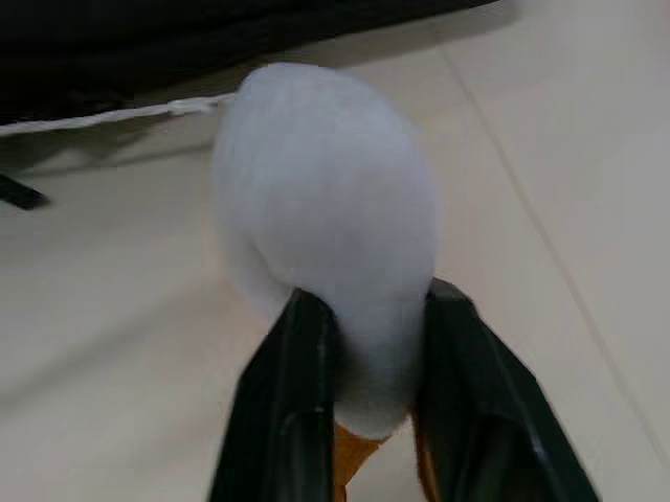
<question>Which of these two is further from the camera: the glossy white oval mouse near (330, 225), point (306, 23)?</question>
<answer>point (306, 23)</answer>
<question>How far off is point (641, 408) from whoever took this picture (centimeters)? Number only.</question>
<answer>18.2</answer>
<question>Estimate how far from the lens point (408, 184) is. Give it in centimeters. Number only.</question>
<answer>7.4</answer>
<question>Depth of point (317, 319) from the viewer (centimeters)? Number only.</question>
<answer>6.7</answer>
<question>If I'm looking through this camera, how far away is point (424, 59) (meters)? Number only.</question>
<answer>0.178</answer>
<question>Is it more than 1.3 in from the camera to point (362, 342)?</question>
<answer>yep</answer>
